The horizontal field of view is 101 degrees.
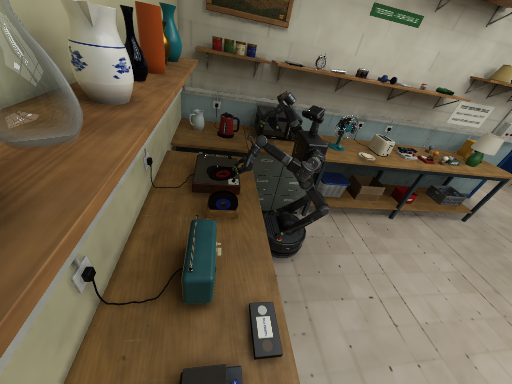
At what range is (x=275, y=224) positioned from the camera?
2.226 metres

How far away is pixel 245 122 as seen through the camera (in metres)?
2.623

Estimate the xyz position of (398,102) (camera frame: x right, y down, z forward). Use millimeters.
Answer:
(1841, -1156, 2724)

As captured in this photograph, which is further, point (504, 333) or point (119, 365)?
point (504, 333)

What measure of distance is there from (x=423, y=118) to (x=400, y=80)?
74.3cm

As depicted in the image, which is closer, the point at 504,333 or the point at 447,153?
the point at 504,333

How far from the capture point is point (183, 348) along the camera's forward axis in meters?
0.738

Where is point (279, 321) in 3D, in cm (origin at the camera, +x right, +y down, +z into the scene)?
(9.6, 53.0, 86.3)

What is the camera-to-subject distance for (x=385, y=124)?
2.892 metres

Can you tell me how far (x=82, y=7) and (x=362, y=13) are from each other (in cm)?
263.5

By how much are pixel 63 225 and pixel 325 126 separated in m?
2.951

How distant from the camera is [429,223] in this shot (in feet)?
10.397

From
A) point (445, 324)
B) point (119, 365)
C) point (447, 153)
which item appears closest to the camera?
point (119, 365)

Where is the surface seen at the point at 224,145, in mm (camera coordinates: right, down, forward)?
(-312, -460, 2087)

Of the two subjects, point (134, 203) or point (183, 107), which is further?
point (183, 107)

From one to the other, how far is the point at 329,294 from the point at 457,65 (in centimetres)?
308.1

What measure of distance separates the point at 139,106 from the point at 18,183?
0.343 metres

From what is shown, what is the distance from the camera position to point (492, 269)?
2604 mm

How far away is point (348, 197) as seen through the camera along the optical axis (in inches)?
117.65

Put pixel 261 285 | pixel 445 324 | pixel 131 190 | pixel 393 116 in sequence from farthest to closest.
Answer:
pixel 393 116
pixel 445 324
pixel 131 190
pixel 261 285

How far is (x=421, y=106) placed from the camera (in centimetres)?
279.9

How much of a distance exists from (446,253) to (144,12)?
3716 mm

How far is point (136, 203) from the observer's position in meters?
1.155
